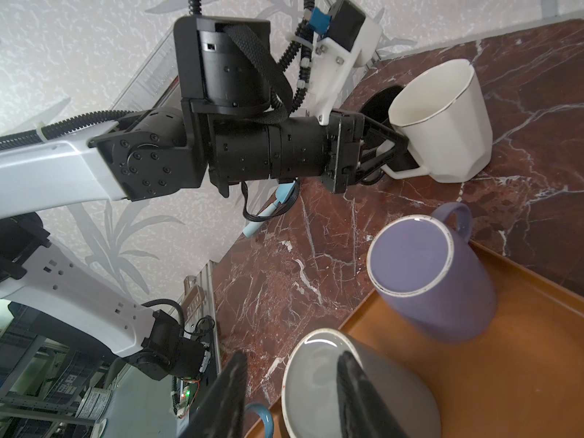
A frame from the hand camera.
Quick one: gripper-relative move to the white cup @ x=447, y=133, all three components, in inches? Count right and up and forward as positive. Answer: 6.4, 1.9, 7.7
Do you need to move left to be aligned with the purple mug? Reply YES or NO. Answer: NO
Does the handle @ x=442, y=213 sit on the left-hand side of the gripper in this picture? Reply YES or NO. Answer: NO
